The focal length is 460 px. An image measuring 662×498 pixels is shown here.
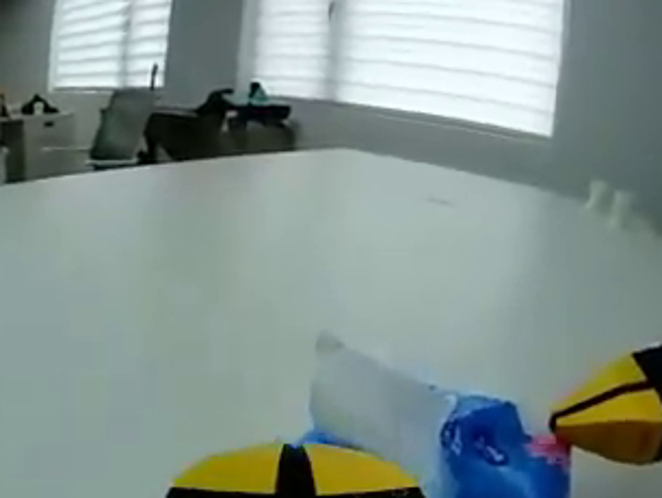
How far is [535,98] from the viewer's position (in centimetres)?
171.1

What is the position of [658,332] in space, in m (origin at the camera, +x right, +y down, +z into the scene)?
(0.372, 0.097, 0.414)

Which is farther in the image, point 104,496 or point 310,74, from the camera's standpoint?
point 310,74

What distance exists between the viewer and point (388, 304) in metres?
0.426

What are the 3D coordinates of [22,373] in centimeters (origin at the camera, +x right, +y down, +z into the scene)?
(-19.6, 8.3, 23.8)

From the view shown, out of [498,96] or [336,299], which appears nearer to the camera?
[336,299]

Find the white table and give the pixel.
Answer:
(120,286)

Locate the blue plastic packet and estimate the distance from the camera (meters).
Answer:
(498, 475), 0.133 meters

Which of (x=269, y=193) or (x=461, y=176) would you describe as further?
(x=461, y=176)

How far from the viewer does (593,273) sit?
1.952 feet

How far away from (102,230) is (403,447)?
48.8 centimetres

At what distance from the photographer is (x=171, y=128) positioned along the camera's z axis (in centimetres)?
214.7

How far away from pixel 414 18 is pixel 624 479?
2059mm

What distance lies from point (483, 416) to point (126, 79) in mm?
3479

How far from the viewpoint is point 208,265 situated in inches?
18.05

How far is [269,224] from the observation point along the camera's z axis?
63.2 cm

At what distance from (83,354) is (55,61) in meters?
4.381

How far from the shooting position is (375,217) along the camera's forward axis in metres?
0.735

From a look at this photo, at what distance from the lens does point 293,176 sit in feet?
3.277
